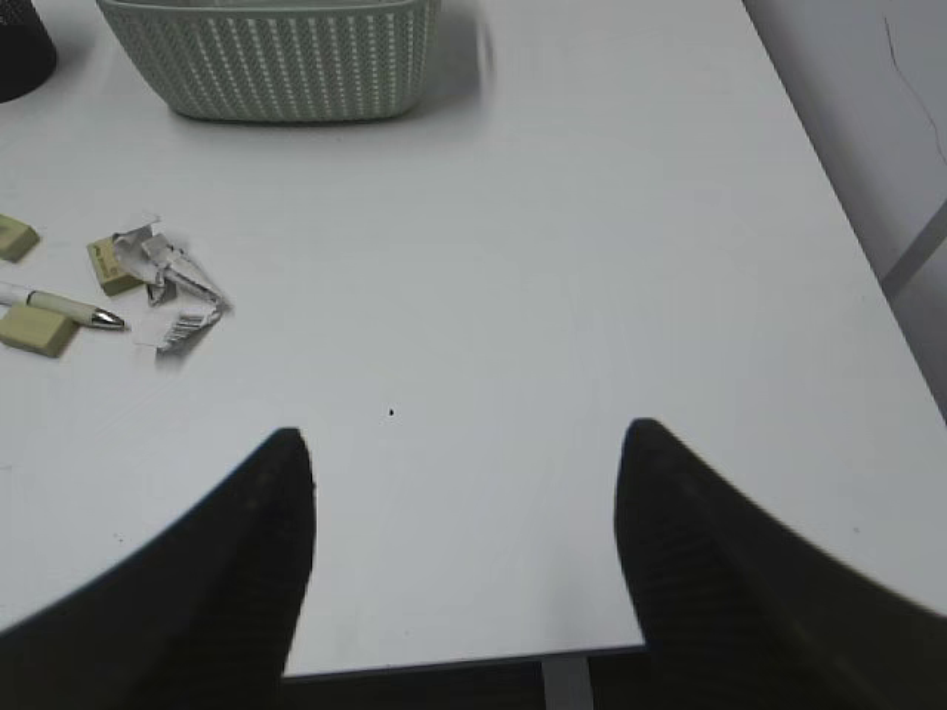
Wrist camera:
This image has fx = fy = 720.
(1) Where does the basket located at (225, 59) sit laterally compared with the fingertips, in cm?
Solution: My estimate is 13.6 cm to the left.
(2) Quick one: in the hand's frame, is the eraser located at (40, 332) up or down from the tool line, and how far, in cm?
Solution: In the gripper's frame, the vertical correction needed to align with the eraser located at (40, 332) is 8.5 cm down.
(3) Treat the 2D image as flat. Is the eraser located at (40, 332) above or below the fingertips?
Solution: The eraser located at (40, 332) appears above the fingertips in the 2D image.
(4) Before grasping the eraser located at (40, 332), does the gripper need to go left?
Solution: Yes.
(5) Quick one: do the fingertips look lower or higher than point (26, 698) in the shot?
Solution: In the shot, the fingertips appear higher than point (26, 698).
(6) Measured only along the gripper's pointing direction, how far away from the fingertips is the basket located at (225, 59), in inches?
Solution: 14.1 in ahead.
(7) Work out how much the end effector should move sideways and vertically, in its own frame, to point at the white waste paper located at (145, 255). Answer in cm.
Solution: It's 16.9 cm to the left and 5.3 cm down in the gripper's frame.
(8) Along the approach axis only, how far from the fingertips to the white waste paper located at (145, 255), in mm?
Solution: 278 mm.
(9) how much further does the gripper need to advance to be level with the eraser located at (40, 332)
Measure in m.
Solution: About 0.251 m, forward only.
